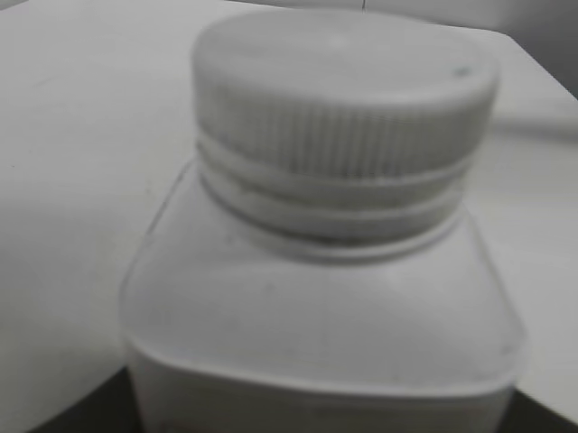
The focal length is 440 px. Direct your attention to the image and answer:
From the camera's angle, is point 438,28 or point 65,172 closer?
point 65,172

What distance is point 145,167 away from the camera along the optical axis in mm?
259

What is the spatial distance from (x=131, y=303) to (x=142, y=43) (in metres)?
0.323

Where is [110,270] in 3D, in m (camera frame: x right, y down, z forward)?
(-0.077, 0.030, 0.193)

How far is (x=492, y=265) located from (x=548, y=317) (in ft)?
0.115

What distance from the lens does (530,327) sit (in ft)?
0.618

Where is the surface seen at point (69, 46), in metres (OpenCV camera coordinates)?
(-0.198, -0.140, 0.404)

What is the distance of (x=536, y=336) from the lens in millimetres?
184

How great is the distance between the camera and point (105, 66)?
37.5 cm

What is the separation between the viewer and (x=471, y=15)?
23.18 inches

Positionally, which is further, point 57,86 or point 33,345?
point 57,86

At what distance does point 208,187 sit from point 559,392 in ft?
0.635

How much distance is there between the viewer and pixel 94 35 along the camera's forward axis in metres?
0.435

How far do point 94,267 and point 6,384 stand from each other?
0.057 m

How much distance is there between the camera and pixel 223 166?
0.913ft

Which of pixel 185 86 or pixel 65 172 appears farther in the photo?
pixel 185 86

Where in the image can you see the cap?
(343,91)

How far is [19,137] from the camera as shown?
273mm
